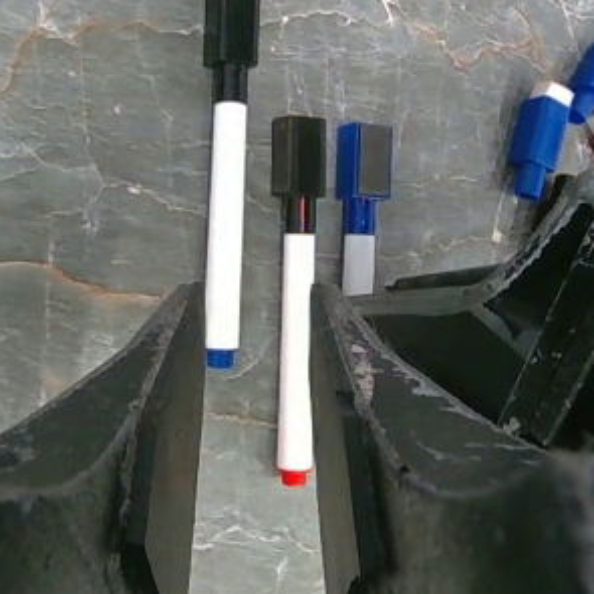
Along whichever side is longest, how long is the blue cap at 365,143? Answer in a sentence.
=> End to end, the blue cap at 365,143 spans about 0.032 meters.
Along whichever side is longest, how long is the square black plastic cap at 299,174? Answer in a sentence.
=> End to end, the square black plastic cap at 299,174 spans about 0.023 meters.
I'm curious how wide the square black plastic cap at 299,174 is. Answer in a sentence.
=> The real width of the square black plastic cap at 299,174 is roughly 0.015 meters.
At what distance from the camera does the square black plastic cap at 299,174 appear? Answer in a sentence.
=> The z-distance from the camera to the square black plastic cap at 299,174 is 0.221 meters.
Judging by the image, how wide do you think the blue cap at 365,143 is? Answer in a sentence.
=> The physical width of the blue cap at 365,143 comes out to 0.016 meters.
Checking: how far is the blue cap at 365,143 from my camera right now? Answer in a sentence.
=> The z-distance from the camera to the blue cap at 365,143 is 0.230 meters.
